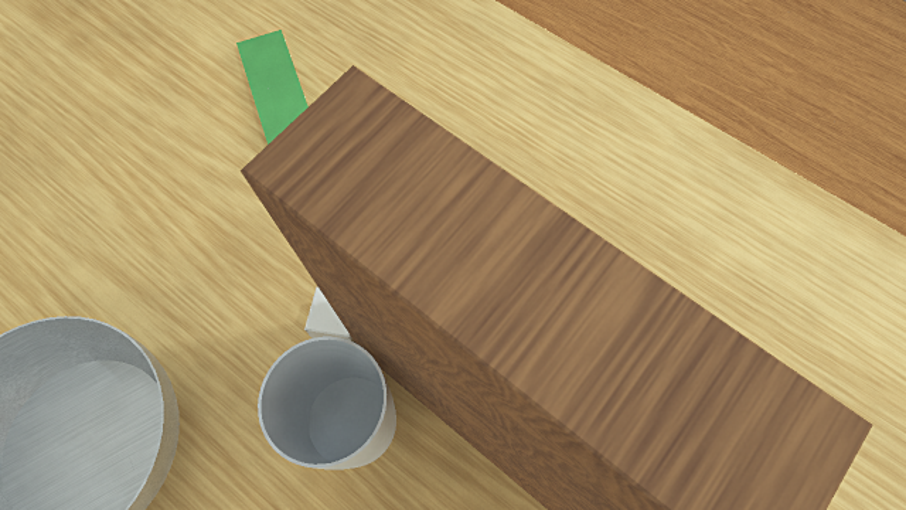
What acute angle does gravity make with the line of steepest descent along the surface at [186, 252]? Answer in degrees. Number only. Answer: 90
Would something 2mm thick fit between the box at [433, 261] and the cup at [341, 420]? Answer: yes
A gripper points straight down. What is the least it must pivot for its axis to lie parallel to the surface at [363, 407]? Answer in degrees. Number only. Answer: 90
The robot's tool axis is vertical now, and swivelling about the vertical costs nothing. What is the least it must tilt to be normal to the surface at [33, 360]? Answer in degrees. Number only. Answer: 66
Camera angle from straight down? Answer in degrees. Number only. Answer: 22
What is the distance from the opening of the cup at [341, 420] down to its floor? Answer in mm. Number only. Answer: 75
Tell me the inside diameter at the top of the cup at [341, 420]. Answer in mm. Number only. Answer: 54
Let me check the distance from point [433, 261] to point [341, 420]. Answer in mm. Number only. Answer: 216
